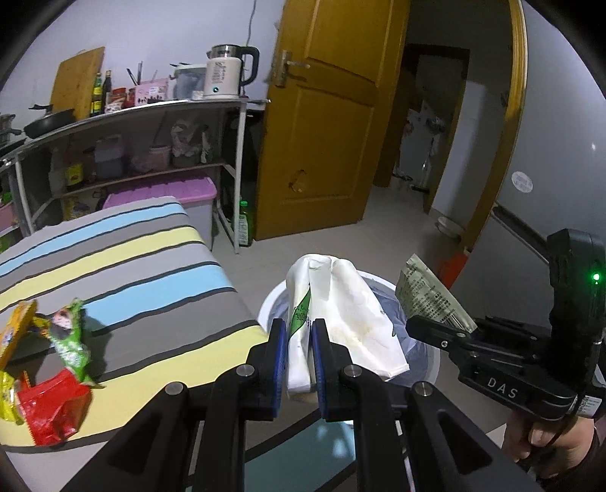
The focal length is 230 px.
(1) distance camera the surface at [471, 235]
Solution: Approx. 93.0 centimetres.
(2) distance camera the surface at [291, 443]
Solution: Approx. 12.7 centimetres.
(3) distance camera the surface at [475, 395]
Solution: Approx. 58.2 centimetres.
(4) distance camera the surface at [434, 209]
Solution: Approx. 218.3 centimetres.
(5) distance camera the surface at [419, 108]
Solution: Approx. 231.2 centimetres.
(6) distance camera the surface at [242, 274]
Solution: Approx. 103.1 centimetres.
